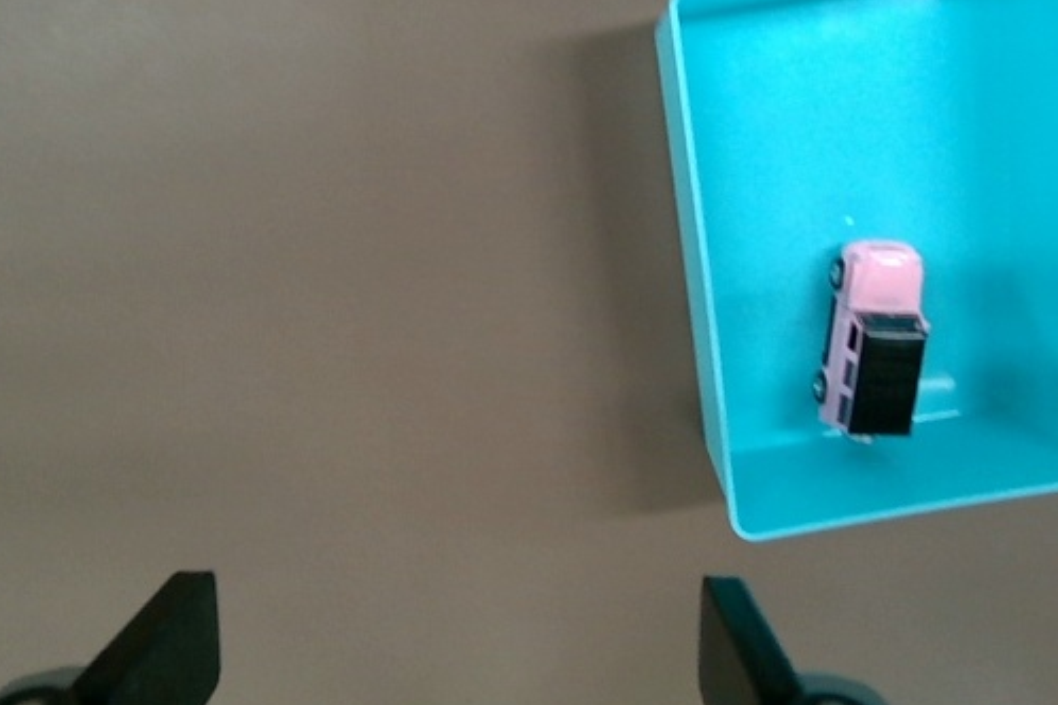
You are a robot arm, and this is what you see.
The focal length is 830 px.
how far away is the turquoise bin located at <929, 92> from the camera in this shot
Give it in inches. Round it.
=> Its depth is about 21in.
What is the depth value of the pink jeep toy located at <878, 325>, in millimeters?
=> Roughly 522mm.
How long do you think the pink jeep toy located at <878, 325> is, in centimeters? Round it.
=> About 13cm.
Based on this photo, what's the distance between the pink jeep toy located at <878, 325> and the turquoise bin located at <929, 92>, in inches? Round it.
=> I get 6in.
